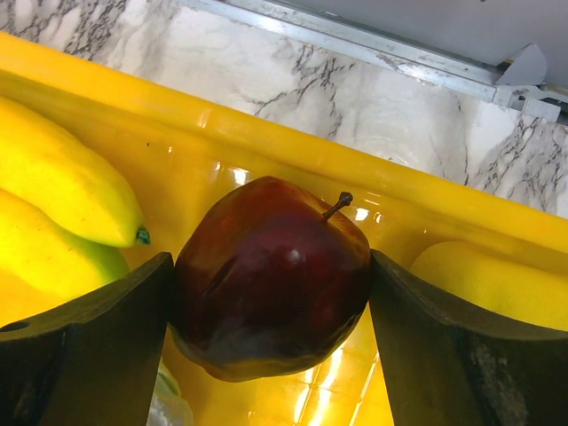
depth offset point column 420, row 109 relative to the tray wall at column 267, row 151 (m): 0.058
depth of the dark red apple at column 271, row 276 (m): 0.104
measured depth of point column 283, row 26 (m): 0.186
